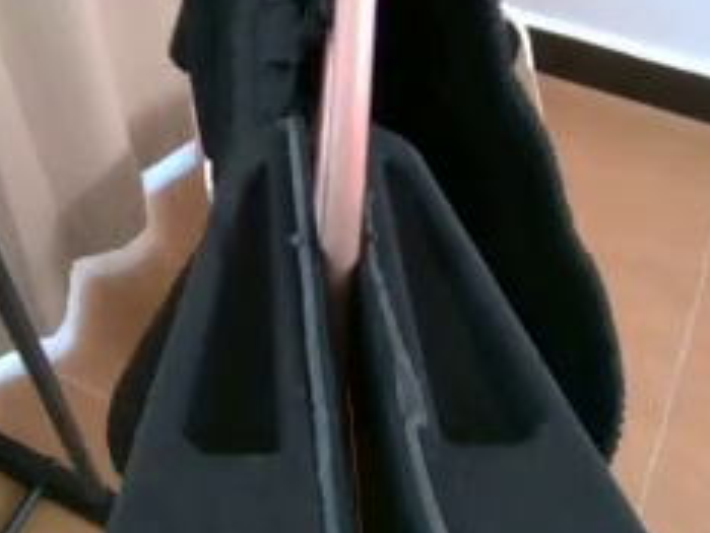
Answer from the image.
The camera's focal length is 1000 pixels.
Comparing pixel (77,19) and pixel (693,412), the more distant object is pixel (693,412).
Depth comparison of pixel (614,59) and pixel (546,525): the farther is pixel (614,59).
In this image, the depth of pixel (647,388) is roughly one hundred thirty-three centimetres.
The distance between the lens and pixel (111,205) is one hundred thirty-six centimetres.
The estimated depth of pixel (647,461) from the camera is one hundred twenty-seven centimetres.
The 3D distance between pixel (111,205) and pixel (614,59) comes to eighty-one centimetres.
